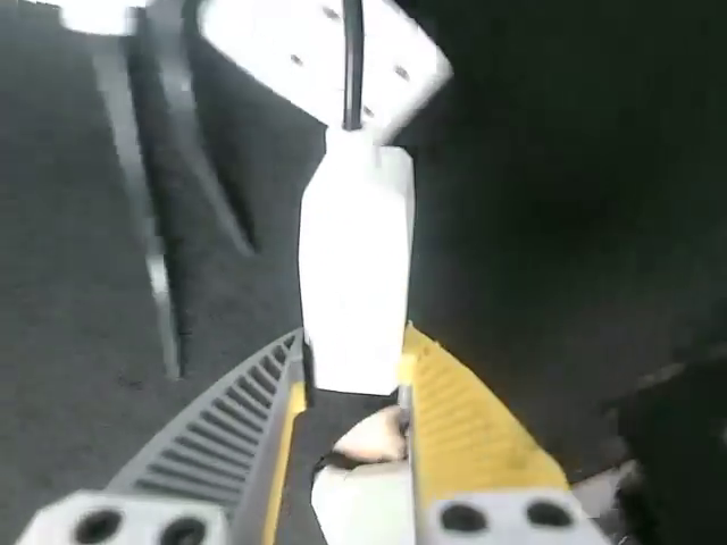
> I'm trying to figure out if the white plug at 352,251 or pixel 711,82 is closer to the camera. Which?
I'd say the white plug at 352,251.
> I'm trying to figure out if pixel 264,164 or the white block at 273,41 is closer to the camera. Which?
I'd say the white block at 273,41.
> I'm trying to figure out if pixel 50,344 or pixel 578,107 is closer to the camera. Which?
I'd say pixel 578,107.
> I'm trying to figure out if pixel 160,511 or pixel 74,266 is closer to the camera. Which?
I'd say pixel 160,511.
> distance from camera to pixel 716,176?
Maybe 15.8 centimeters.
> How much distance lies between the white plug at 352,251 and the white block at 273,41, point to point?
approx 5.9 centimeters
> Work out how far pixel 74,266 is from pixel 711,82.
It's about 20.0 centimeters.
> Report the point-to-point distance between pixel 264,164 and pixel 50,344.
My estimate is 11.3 centimeters.
